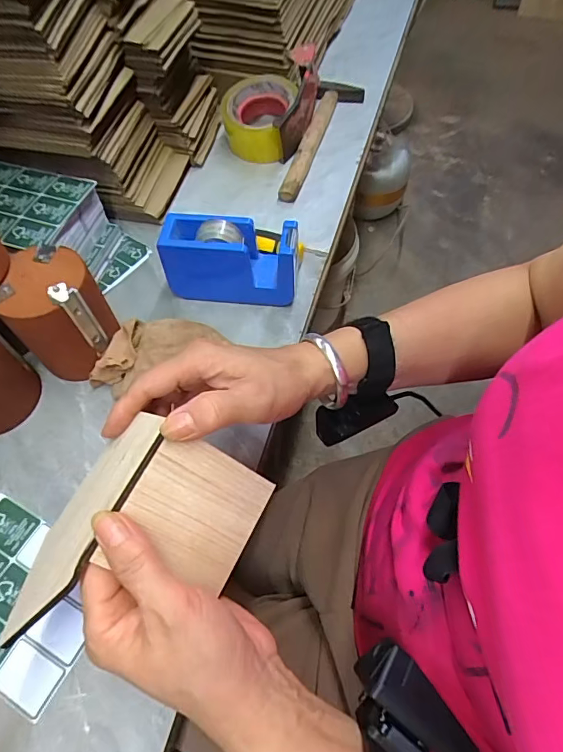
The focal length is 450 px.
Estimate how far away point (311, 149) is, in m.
0.581
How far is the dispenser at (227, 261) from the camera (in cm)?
45.6
